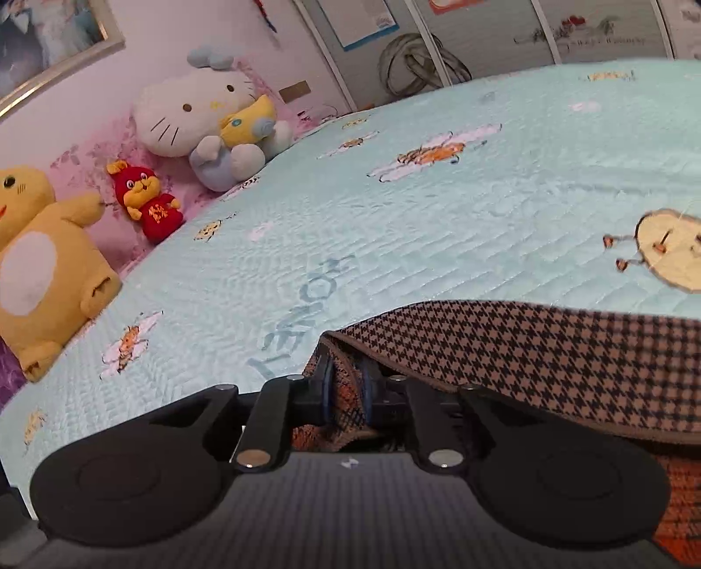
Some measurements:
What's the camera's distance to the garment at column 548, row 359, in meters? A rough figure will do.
~0.10 meters.
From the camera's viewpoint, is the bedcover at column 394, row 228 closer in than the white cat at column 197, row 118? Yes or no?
Yes.
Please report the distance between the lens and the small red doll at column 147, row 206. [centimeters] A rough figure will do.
~87 centimeters.
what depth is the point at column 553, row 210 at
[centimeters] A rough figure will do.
~19 centimeters.
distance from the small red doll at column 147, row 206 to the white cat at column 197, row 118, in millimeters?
~330 millimeters.
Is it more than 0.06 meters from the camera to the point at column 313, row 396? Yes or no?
Yes.
